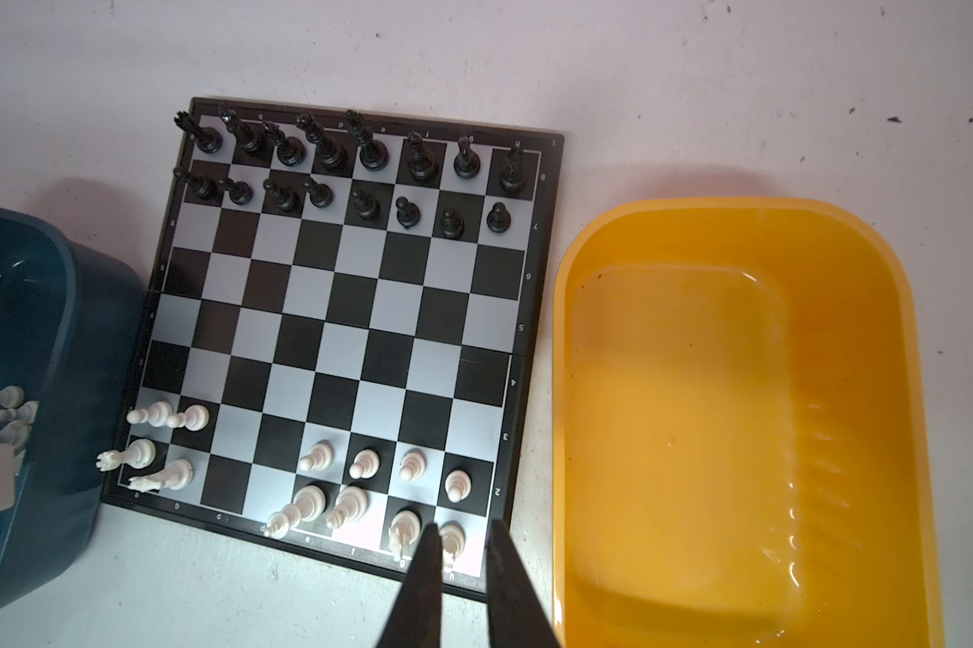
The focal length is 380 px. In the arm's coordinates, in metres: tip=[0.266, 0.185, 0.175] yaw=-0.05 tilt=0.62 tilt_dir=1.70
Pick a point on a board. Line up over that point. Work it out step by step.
Board: at (341, 316)
Going straight down, the gripper lands at: (484, 446)
Offset right in the image ≈ -0.095 m
Offset up in the image ≈ 0.079 m
Image right, in the arm's axes = (cos(yaw), sin(yaw)) = (cos(-0.05), sin(-0.05)) = (0.999, -0.050)
Image up, in the arm's axes = (-sin(yaw), cos(yaw)) = (0.050, 0.999)
Move = offset right · image right + offset up · image up = -0.095 · (0.999, -0.050) + 0.079 · (0.050, 0.999) = (-0.091, 0.084) m
Target = tip + move = (0.266, 0.185) + (-0.091, 0.084) = (0.175, 0.269) m
Distance to move = √((-0.091)² + 0.084²) = 0.124 m
Lined up before moving (within 0.02 m)? 0.124 ≥ 0.02, so no
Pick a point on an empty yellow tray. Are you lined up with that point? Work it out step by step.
Empty yellow tray: at (878, 269)
Going straight down, the gripper lands at: (484, 446)
Offset right in the image ≈ 0.193 m
Offset up in the image ≈ 0.086 m
Image right, in the arm's axes = (cos(yaw), sin(yaw)) = (cos(-0.05), sin(-0.05)) = (0.999, -0.050)
Image up, in the arm's axes = (-sin(yaw), cos(yaw)) = (0.050, 0.999)
Move = offset right · image right + offset up · image up = 0.193 · (0.999, -0.050) + 0.086 · (0.050, 0.999) = (0.197, 0.076) m
Target = tip + move = (0.266, 0.185) + (0.197, 0.076) = (0.463, 0.261) m
Distance to move = √(0.197² + 0.076²) = 0.211 m
Lined up (within 0.02 m)? 0.211 ≥ 0.02, so no
